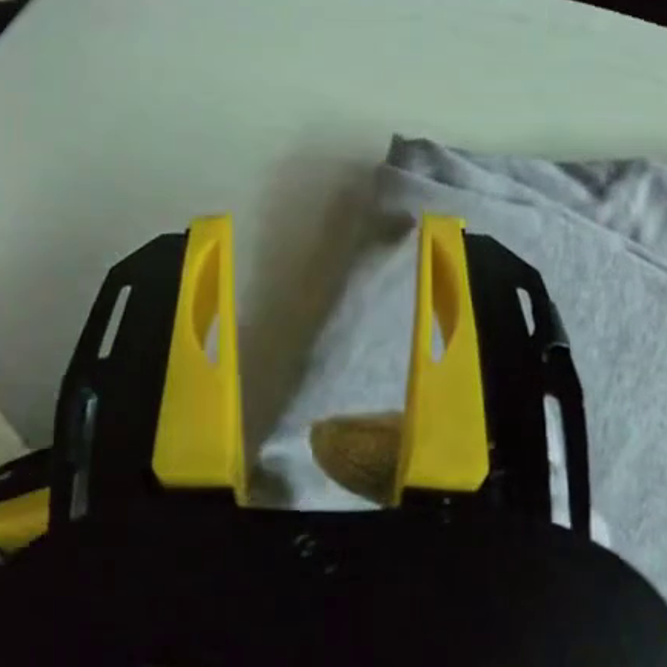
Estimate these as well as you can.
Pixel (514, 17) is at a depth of 22.1 centimeters.
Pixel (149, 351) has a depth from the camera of 8.0 centimeters.
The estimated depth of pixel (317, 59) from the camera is 25.5 centimeters.
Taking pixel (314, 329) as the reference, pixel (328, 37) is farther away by 3.5 centimeters.
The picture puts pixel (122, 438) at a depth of 6.9 centimeters.
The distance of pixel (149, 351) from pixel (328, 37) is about 27.6 centimeters.
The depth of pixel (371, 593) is 4.9 centimeters.
